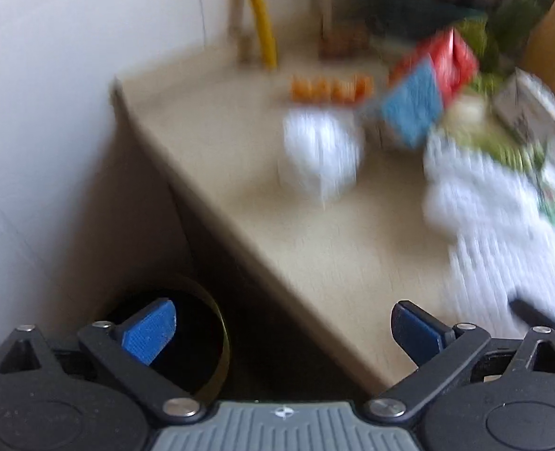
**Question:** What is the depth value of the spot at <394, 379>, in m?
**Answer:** 0.190 meters

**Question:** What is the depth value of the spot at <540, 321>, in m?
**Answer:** 0.164 meters

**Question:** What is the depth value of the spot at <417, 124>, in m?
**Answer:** 0.260 meters

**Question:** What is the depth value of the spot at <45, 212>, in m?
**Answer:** 0.392 meters

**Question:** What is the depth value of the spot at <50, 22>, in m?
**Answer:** 0.259 meters

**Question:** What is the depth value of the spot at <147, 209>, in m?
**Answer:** 0.510 meters

